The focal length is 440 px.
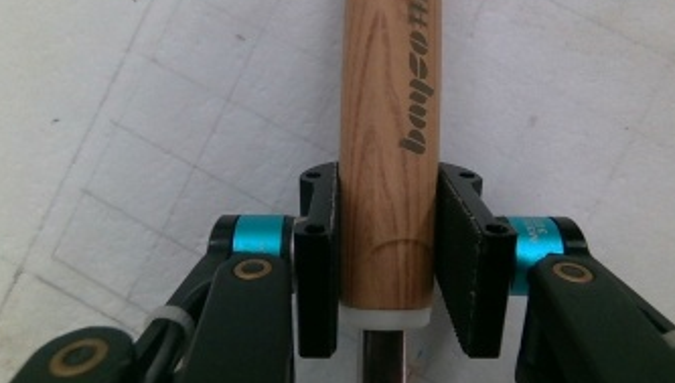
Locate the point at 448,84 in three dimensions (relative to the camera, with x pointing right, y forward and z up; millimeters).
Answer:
(28, 109, 27)

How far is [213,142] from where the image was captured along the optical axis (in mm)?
113

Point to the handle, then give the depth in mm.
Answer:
(388, 90), 78 mm

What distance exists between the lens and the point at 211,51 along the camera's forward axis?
0.113 meters

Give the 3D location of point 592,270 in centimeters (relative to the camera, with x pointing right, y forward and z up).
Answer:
(3.9, 6.6, -1.2)

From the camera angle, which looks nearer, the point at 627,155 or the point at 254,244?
the point at 254,244

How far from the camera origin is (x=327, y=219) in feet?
0.234

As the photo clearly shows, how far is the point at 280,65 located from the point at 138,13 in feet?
0.132

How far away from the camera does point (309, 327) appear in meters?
0.072

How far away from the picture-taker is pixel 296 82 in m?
0.111

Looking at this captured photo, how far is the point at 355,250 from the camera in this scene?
7.8 centimetres

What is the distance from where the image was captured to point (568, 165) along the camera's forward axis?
0.107m

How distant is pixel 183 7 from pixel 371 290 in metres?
0.088

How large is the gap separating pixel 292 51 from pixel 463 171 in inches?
2.12

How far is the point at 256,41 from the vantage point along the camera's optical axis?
0.367 feet

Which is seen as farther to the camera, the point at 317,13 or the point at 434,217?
the point at 317,13

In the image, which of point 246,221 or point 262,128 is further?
point 262,128
